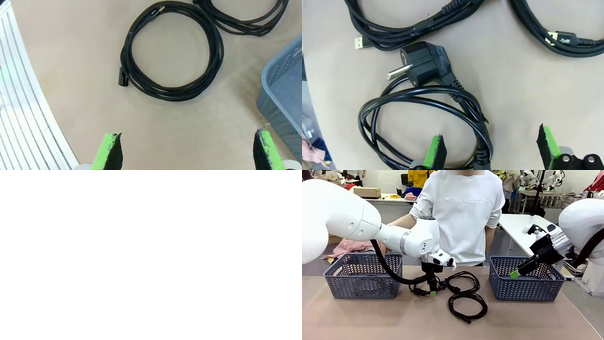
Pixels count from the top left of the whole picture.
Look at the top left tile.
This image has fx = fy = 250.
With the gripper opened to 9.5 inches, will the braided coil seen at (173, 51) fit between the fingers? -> yes
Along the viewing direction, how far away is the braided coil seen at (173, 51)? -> approx. 40.5 centimetres
